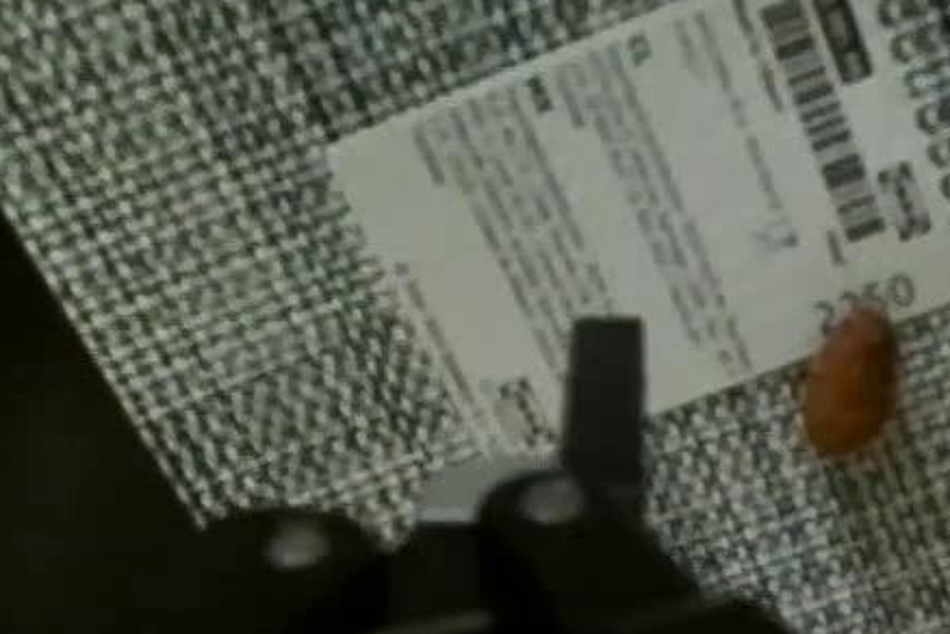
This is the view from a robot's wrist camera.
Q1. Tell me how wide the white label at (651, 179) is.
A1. 6.3 cm.

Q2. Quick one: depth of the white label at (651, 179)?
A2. 17.8 cm.

